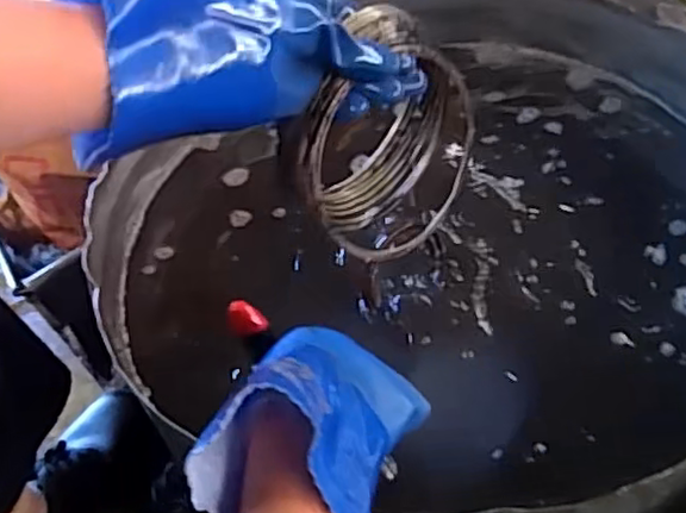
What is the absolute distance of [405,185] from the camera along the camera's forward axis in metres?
0.637

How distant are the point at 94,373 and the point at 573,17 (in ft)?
2.250

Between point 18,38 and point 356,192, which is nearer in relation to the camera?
point 18,38

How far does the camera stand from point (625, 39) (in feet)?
2.454

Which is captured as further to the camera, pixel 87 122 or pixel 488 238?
pixel 488 238

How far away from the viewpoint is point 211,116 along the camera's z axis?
1.527ft

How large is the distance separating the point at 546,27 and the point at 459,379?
0.405 meters

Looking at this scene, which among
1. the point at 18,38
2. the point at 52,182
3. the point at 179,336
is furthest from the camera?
the point at 52,182

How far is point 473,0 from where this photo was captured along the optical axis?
784 millimetres

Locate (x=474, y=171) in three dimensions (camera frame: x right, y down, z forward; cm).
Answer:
(12.2, -7.7, 69.7)

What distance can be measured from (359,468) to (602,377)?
0.883ft

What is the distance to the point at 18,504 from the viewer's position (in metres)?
0.736

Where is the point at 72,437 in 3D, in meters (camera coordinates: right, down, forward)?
(-0.294, 0.197, 0.821)

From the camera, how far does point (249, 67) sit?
46.0cm

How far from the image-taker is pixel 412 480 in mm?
528

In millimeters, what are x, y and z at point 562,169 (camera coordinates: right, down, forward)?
(203, -80, 696)

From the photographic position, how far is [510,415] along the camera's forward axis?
21.49 inches

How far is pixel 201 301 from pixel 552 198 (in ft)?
1.054

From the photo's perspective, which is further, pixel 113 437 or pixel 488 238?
pixel 113 437

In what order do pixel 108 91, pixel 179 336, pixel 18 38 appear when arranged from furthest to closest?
pixel 179 336, pixel 108 91, pixel 18 38

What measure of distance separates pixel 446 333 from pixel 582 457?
141 millimetres

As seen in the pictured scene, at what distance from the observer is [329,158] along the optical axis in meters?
0.759

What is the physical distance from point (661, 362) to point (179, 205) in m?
0.448
